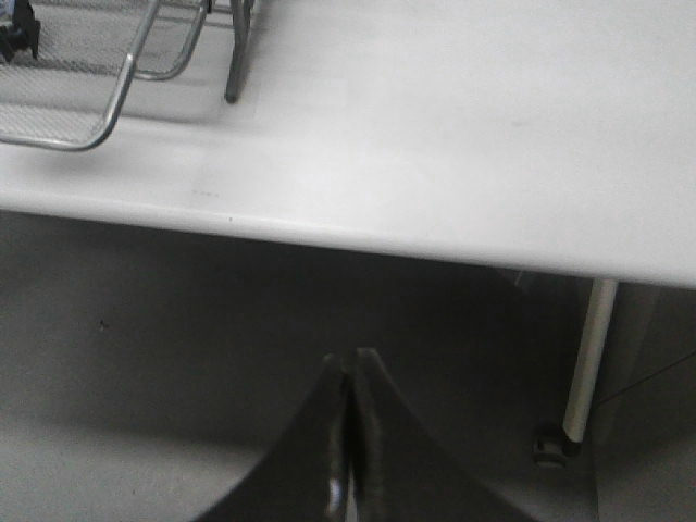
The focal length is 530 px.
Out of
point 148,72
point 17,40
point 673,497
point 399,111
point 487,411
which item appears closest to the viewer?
point 17,40

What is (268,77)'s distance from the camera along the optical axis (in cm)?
47.2

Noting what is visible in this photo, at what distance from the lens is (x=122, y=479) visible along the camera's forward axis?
0.99 meters

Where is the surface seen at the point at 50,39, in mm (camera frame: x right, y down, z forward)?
(-261, -185, 480)

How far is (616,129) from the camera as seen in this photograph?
0.46 meters

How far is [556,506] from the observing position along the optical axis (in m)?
0.95

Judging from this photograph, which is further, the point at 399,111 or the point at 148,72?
the point at 399,111

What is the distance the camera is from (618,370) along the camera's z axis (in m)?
0.84

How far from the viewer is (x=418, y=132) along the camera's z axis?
448 millimetres

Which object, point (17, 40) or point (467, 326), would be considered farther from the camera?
point (467, 326)

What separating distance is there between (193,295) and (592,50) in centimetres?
87.9

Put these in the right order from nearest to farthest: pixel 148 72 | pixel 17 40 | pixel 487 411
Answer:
pixel 17 40
pixel 148 72
pixel 487 411

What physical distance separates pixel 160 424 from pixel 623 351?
32.49 inches

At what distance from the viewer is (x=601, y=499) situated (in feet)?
3.00

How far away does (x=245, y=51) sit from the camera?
48.3cm

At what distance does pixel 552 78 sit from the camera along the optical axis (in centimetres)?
48.0

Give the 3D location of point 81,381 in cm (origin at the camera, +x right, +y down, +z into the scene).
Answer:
(-52.1, 26.2, 106.8)

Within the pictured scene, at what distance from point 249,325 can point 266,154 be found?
721 mm

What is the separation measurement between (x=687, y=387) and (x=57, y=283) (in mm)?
1143

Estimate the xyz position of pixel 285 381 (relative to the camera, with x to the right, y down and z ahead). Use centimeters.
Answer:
(-11.7, 26.3, 106.2)

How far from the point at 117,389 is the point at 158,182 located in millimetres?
782

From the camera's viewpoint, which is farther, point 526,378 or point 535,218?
point 526,378

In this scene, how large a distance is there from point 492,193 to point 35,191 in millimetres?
351
